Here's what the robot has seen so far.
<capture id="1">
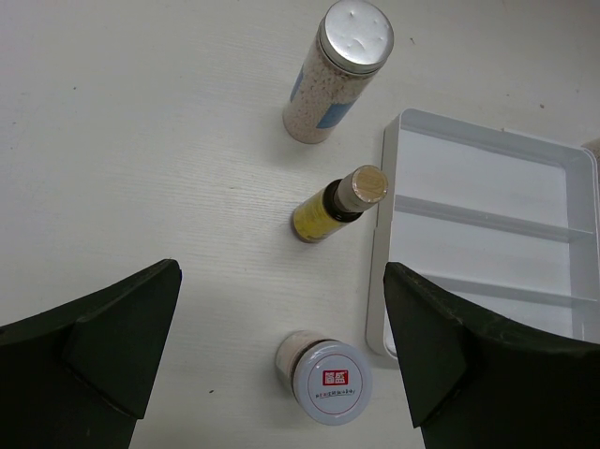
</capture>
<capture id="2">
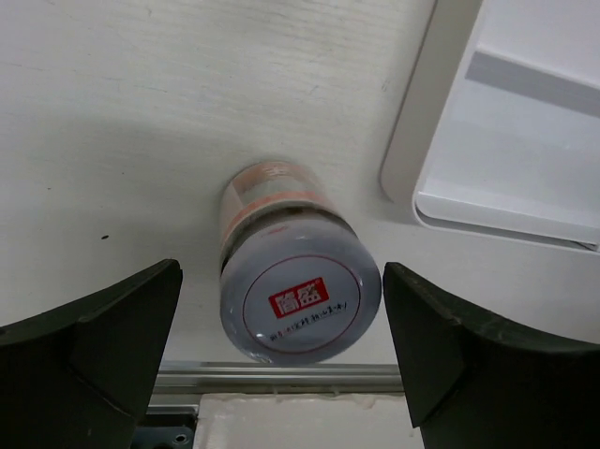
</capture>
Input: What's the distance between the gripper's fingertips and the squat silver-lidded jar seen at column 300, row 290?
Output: 2.5 centimetres
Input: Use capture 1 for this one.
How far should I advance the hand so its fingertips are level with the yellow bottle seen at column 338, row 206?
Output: 11.0 centimetres
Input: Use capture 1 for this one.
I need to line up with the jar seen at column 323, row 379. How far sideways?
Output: right: 2.9 centimetres
